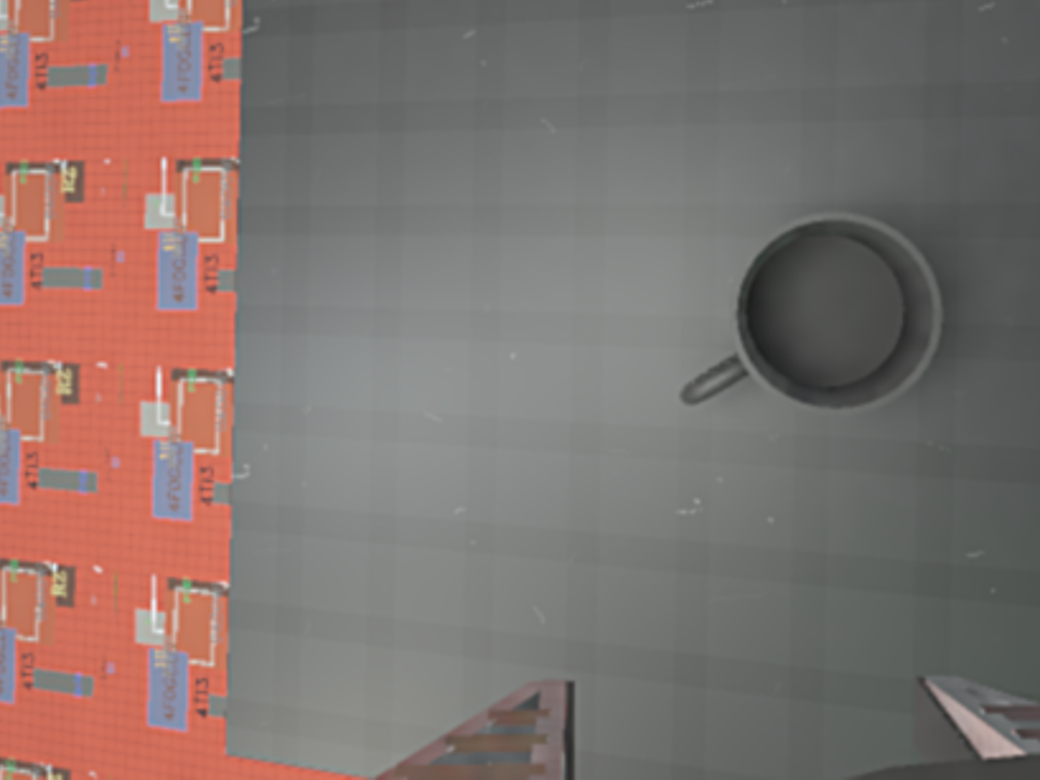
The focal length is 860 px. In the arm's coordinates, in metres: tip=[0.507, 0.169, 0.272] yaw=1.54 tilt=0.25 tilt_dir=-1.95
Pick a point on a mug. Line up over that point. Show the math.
Mug: pixel (830, 316)
Where the gripper would land: (774, 382)
Offset right in the picture ~ 0.028 m
Offset up in the picture ~ 0.034 m
Picture right, in the arm's axes = (cos(yaw), sin(yaw)) = (cos(1.54), sin(1.54)) = (0.031, 1.000)
Picture up, in the arm's axes = (-sin(yaw), cos(yaw)) = (-1.000, 0.031)
Move = offset right * picture right + offset up * picture up = 0.028 * (0.031, 1.000) + 0.034 * (-1.000, 0.031) = (-0.033, 0.029) m
Goal = tip + move = (0.507, 0.169) + (-0.033, 0.029) = (0.474, 0.198) m
Length of the move = sqrt((-0.033)**2 + 0.029**2) = 0.044 m
Lined up before moving (within 0.02 m)? 0.044 >= 0.02, so no
